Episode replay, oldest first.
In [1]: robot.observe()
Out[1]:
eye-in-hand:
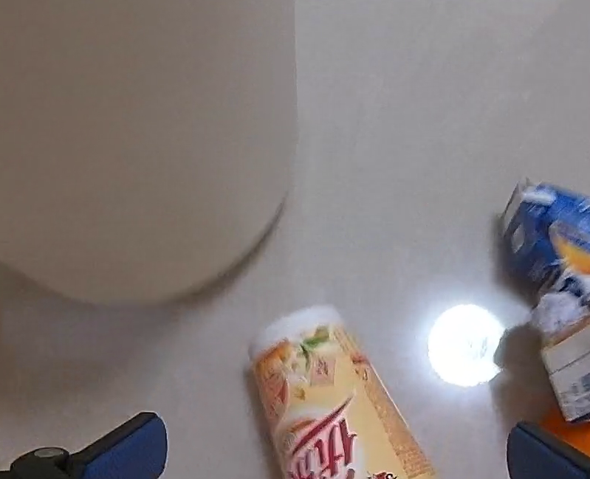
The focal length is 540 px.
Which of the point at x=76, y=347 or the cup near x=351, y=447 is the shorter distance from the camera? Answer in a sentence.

Checking the point at x=76, y=347 against the cup near x=351, y=447, the one with less depth is the cup near x=351, y=447.

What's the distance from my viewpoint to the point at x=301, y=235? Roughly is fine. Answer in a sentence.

The point at x=301, y=235 sits 14 inches from the camera.

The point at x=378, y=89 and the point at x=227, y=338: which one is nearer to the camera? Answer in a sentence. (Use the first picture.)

For the point at x=378, y=89 versus the point at x=227, y=338, closer to the camera is the point at x=227, y=338.

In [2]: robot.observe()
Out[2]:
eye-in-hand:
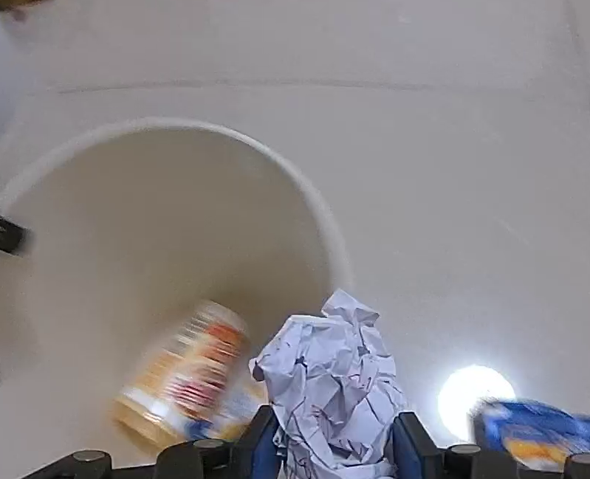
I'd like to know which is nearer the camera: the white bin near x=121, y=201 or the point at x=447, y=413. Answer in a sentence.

Looking at the white bin near x=121, y=201 and the point at x=447, y=413, the camera sits closer to the white bin near x=121, y=201.

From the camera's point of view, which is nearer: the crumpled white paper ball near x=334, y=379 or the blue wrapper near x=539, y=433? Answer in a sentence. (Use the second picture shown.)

Between the crumpled white paper ball near x=334, y=379 and the blue wrapper near x=539, y=433, the one that comes first in depth is the crumpled white paper ball.

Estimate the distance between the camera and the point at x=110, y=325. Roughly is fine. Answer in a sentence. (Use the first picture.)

The camera is separated from the point at x=110, y=325 by 13 inches.

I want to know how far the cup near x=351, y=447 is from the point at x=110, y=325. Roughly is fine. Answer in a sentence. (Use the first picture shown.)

In the real scene, the cup near x=351, y=447 and the point at x=110, y=325 are separated by 7 inches, point to point.

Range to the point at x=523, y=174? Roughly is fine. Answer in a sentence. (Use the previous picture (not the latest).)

Measured from the camera, the point at x=523, y=174 is 14 inches away.

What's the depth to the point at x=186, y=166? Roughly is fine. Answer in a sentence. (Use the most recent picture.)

The depth of the point at x=186, y=166 is 13 inches.

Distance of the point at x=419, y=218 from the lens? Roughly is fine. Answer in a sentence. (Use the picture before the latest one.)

Along the camera's viewing axis, the point at x=419, y=218 is 14 inches out.

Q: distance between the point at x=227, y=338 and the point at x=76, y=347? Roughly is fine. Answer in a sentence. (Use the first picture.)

The 3D distance between the point at x=227, y=338 and the point at x=76, y=347 comes to 4 inches.

